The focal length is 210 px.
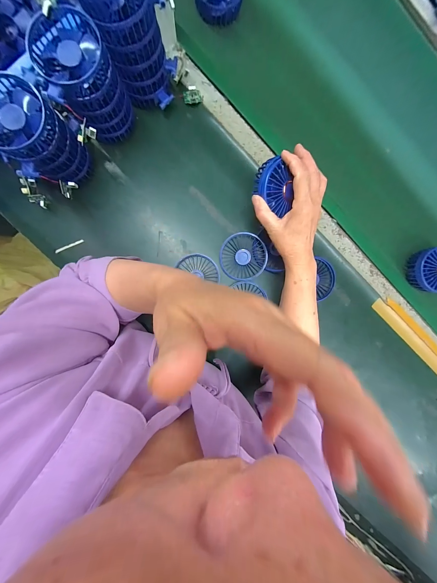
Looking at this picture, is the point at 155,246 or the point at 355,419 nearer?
the point at 355,419

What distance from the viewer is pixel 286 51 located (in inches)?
16.51

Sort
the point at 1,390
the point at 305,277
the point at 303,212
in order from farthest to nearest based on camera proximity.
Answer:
the point at 305,277 > the point at 303,212 > the point at 1,390

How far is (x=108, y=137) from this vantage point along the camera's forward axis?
0.357m

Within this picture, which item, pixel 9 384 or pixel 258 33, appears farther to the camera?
pixel 258 33

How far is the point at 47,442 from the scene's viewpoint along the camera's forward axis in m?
0.143

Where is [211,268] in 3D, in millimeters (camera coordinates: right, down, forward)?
(-14, -44, 407)

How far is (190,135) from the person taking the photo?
1.298 feet

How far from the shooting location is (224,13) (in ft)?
1.226

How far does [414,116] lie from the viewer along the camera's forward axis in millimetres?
425

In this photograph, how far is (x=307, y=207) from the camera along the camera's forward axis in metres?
0.285

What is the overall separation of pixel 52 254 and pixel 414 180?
29.40 inches

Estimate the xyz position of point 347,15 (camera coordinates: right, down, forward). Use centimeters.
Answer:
(24.0, -51.4, 39.6)

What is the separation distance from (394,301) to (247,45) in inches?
22.87

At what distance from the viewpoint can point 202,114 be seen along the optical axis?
39.0 centimetres

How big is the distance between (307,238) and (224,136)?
255mm

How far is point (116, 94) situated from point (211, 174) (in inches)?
6.98

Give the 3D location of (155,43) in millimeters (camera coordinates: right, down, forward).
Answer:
(-90, -353, 302)

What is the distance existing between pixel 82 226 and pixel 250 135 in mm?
354

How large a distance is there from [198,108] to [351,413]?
1.634 feet

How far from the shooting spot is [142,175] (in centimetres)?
39.8

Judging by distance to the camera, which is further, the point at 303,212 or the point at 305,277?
the point at 305,277

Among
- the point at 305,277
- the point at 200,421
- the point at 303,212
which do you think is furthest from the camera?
the point at 305,277
